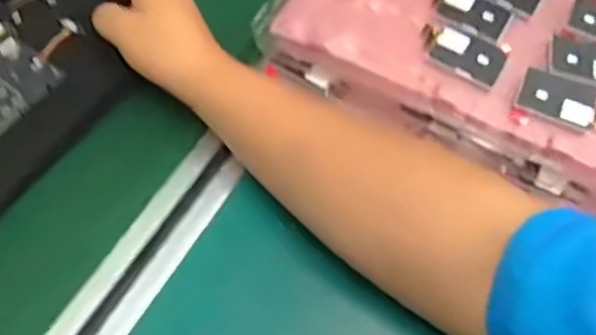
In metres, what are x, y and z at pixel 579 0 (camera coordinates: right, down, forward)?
(0.205, -0.123, 0.484)

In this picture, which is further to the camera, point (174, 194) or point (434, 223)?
point (174, 194)

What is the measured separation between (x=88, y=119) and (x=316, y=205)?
16.5cm

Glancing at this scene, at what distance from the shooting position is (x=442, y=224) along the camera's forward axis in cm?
36.3

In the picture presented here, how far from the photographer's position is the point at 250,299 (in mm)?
545

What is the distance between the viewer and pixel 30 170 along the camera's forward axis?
0.400 metres

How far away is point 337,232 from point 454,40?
0.522 ft

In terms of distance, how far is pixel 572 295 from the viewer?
0.316m

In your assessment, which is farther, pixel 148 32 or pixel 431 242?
pixel 148 32

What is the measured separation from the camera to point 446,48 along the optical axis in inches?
17.23

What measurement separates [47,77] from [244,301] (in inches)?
9.64

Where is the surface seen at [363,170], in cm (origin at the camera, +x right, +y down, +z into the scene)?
(3.6, 0.1, 36.7)

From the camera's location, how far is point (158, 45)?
15.96 inches

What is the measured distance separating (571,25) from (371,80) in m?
0.156

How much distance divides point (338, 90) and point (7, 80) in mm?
224

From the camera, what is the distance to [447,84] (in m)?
0.425

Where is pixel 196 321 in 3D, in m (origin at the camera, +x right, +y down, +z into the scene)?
(-0.087, 0.129, 0.542)

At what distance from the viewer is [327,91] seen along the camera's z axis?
0.450 m

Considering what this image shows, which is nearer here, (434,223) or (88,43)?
(434,223)

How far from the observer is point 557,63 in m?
0.447

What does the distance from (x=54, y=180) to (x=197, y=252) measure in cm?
16.3
